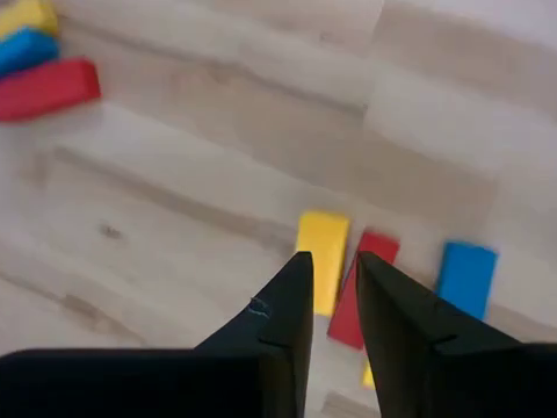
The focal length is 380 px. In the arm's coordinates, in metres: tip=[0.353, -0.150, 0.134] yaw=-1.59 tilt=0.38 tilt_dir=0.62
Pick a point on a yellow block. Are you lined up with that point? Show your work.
Yellow block: at (324, 226)
Where the gripper would land: (373, 221)
Offset right in the image ≈ -0.027 m
Offset up in the image ≈ -0.002 m
Image right, in the arm's axes = (cos(yaw), sin(yaw)) = (cos(-1.59), sin(-1.59)) = (-0.019, -1.000)
Image up, in the arm's axes = (-sin(yaw), cos(yaw)) = (1.000, -0.019)
Move = offset right × image right + offset up × image up = -0.027 × (-0.019, -1.000) + (-0.002) × (1.000, -0.019) = (-0.001, 0.027) m
New position = tip + move = (0.353, -0.150) + (-0.001, 0.027) = (0.352, -0.123) m
Length of the move = √((-0.001)² + 0.027²) = 0.027 m
Lined up (within 0.02 m)? 0.027 ≥ 0.02, so no
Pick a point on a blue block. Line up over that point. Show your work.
Blue block: at (27, 48)
Where the gripper would land: (373, 221)
Offset right in the image ≈ -0.247 m
Offset up in the image ≈ 0.122 m
Image right, in the arm's axes = (cos(yaw), sin(yaw)) = (cos(-1.59), sin(-1.59)) = (-0.019, -1.000)
Image up, in the arm's axes = (-sin(yaw), cos(yaw)) = (1.000, -0.019)
Move = offset right × image right + offset up × image up = -0.247 × (-0.019, -1.000) + 0.122 × (1.000, -0.019) = (0.127, 0.245) m
New position = tip + move = (0.353, -0.150) + (0.127, 0.245) = (0.480, 0.095) m
Length of the move = √(0.127² + 0.245²) = 0.276 m
Already lined up (within 0.02 m)? 0.276 ≥ 0.02, so no
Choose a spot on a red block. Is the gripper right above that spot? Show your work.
Red block: at (41, 91)
Where the gripper would land: (373, 221)
Offset right in the image ≈ -0.244 m
Offset up in the image ≈ 0.093 m
Image right, in the arm's axes = (cos(yaw), sin(yaw)) = (cos(-1.59), sin(-1.59)) = (-0.019, -1.000)
Image up, in the arm's axes = (-sin(yaw), cos(yaw)) = (1.000, -0.019)
Move = offset right × image right + offset up × image up = -0.244 × (-0.019, -1.000) + 0.093 × (1.000, -0.019) = (0.098, 0.242) m
New position = tip + move = (0.353, -0.150) + (0.098, 0.242) = (0.451, 0.092) m
Length of the move = √(0.098² + 0.242²) = 0.261 m
Lined up (within 0.02 m)? 0.261 ≥ 0.02, so no
